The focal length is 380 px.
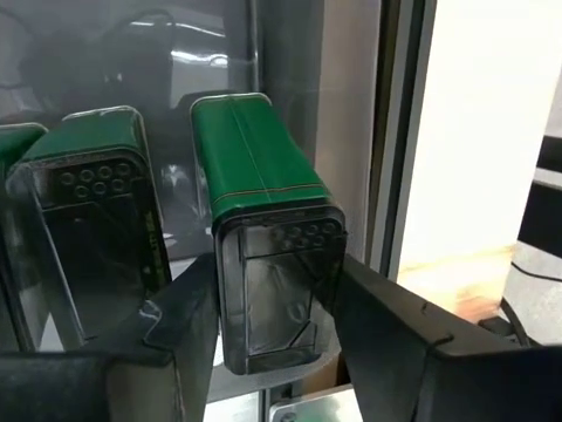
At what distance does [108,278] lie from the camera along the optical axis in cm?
9.9

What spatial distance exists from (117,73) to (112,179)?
3.35 inches

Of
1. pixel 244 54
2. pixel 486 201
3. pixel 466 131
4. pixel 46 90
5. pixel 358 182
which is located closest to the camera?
pixel 46 90

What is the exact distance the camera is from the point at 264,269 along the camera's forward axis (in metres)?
0.09

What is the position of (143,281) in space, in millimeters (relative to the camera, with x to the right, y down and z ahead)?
(-38, 20, 102)

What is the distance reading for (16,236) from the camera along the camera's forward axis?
0.09m

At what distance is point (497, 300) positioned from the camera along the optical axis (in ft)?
1.00

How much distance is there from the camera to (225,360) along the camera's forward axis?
0.10 meters

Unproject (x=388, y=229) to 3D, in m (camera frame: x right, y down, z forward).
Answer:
(0.060, 0.010, 0.222)

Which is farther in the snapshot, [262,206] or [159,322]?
[262,206]

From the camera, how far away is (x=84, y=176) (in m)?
0.09

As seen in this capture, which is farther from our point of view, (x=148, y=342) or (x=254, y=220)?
(x=254, y=220)

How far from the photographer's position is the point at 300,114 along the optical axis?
17.7cm

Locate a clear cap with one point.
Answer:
(266, 223)

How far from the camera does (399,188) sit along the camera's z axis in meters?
0.21

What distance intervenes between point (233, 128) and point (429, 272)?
0.19 meters

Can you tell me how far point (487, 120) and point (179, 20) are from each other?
0.615 feet

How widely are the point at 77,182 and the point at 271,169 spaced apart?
48mm
